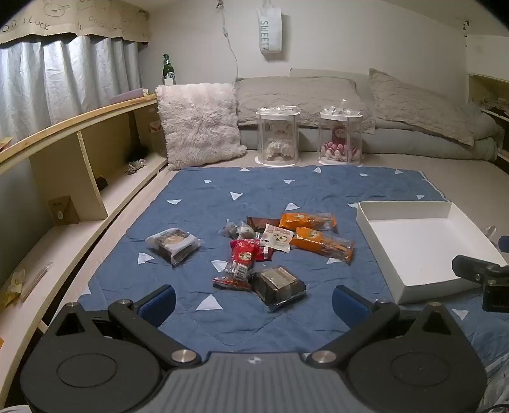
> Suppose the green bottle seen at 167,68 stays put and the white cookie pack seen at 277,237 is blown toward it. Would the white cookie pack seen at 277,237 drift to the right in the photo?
No.
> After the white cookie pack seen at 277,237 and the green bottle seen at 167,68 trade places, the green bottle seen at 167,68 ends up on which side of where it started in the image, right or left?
Right.
